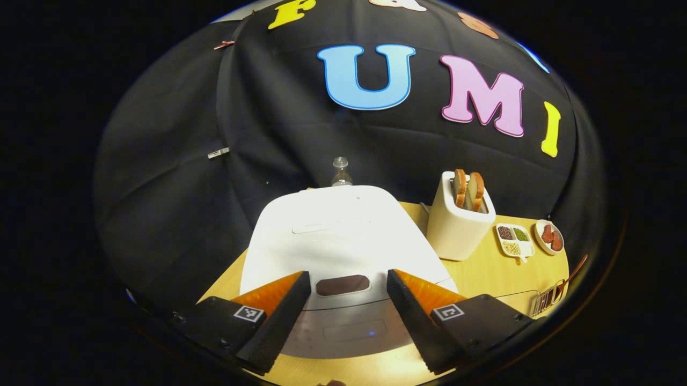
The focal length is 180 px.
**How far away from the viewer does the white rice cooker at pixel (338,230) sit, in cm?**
About 21.2 cm

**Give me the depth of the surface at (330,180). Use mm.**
About 655 mm

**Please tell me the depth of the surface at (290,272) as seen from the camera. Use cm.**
About 15.6 cm

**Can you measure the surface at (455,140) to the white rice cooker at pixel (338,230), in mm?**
About 516 mm

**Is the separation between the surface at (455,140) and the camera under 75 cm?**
Yes

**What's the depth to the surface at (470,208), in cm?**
About 28.8 cm

